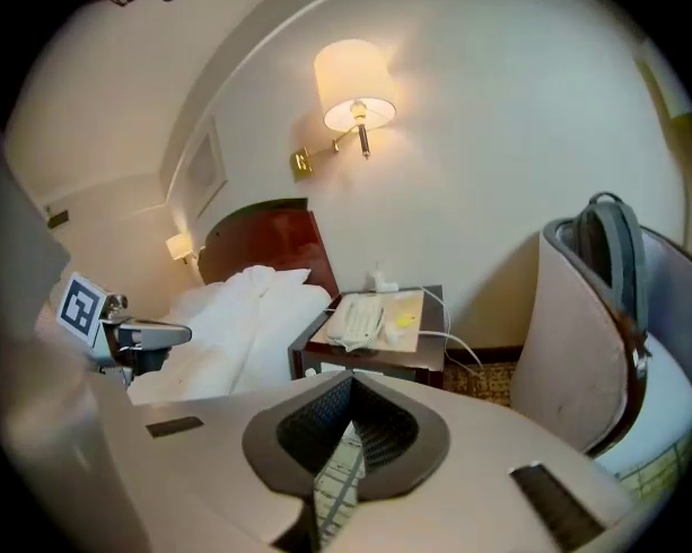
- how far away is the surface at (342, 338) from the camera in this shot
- 49 cm.
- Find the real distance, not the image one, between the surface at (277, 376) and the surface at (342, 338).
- 31 cm.
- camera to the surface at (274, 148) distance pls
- 73 cm.
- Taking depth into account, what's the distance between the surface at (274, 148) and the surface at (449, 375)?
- 149 cm.
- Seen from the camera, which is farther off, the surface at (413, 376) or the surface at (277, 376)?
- The surface at (277, 376).
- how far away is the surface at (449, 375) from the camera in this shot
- 74 cm.
